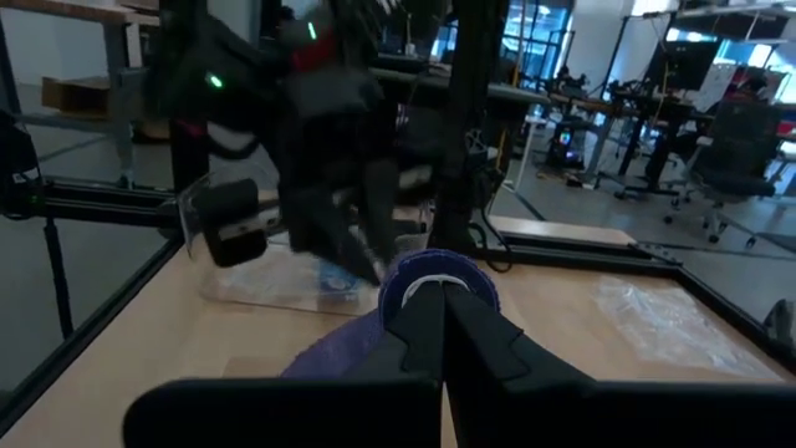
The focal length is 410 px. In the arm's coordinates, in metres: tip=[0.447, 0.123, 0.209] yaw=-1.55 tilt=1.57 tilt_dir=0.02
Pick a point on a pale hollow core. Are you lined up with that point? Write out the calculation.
Pale hollow core: at (430, 280)
Spot straight below the gripper: (441, 294)
Offset right in the picture ≈ -0.004 m
Offset up in the picture ≈ -0.004 m
Picture right, in the arm's axes = (cos(yaw), sin(yaw)) = (cos(-1.55), sin(-1.55)) = (0.021, -1.000)
Picture up, in the arm's axes = (-sin(yaw), cos(yaw)) = (1.000, 0.021)
Move = offset right × picture right + offset up × picture up = -0.004 × (0.021, -1.000) + (-0.004) × (1.000, 0.021) = (-0.004, 0.004) m
Target = tip + move = (0.447, 0.123) + (-0.004, 0.004) = (0.443, 0.127) m
Distance to move = √((-0.004)² + 0.004²) = 0.006 m
Lined up (within 0.02 m)? 0.006 < 0.02, so yes
